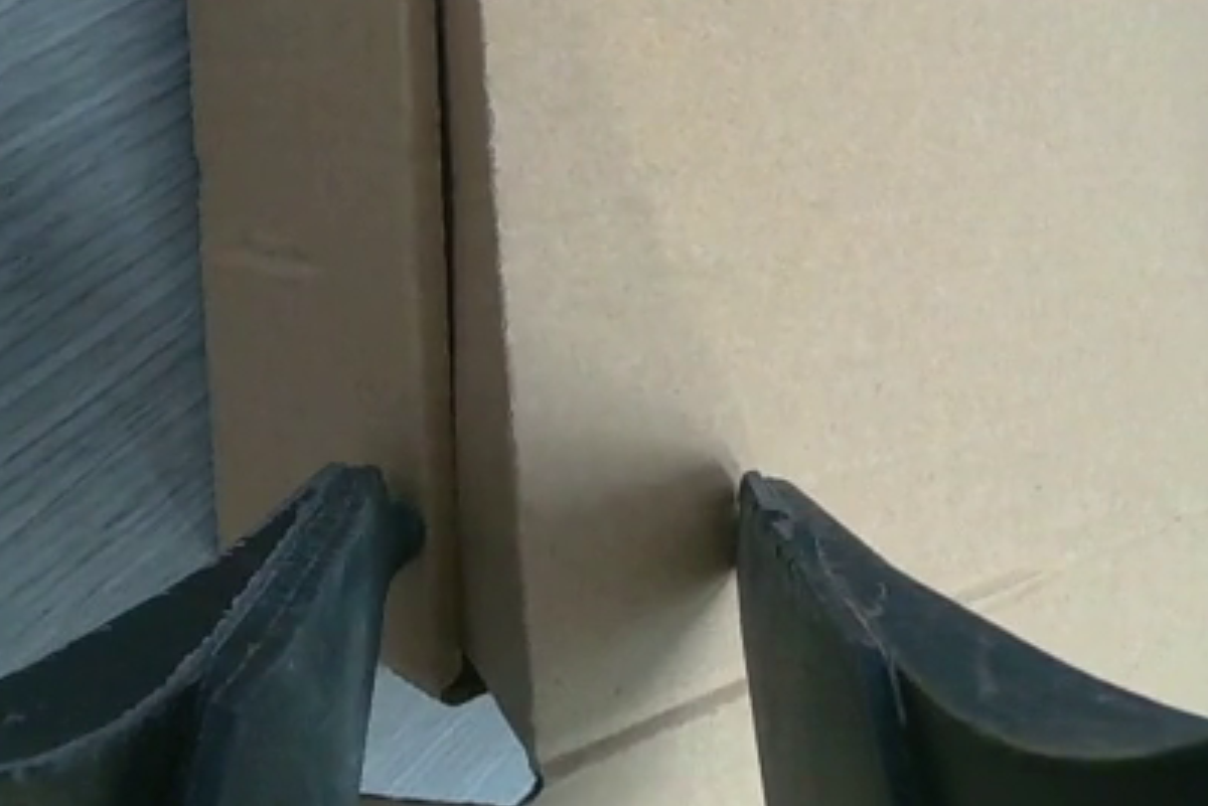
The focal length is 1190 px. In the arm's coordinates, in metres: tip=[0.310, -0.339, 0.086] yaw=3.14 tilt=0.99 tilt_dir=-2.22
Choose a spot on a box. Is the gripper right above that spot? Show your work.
Box: pixel (862, 55)
Spot straight below the gripper: (559, 492)
Gap right in the picture ≈ 0.046 m
Gap up in the picture ≈ 0.056 m
Picture right, in the arm's axes = (cos(yaw), sin(yaw)) = (cos(3.14), sin(3.14)) = (-1.000, 0.002)
Picture up, in the arm's axes = (-sin(yaw), cos(yaw)) = (-0.002, -1.000)
Move = gap right · picture right + gap up · picture up = 0.046 · (-1.000, 0.002) + 0.056 · (-0.002, -1.000) = (-0.046, -0.056) m
New position = tip + move = (0.310, -0.339) + (-0.046, -0.056) = (0.264, -0.395) m
Distance to move = √((-0.046)² + (-0.056)²) = 0.072 m
Lined up (within 0.02 m)? 0.072 ≥ 0.02, so no
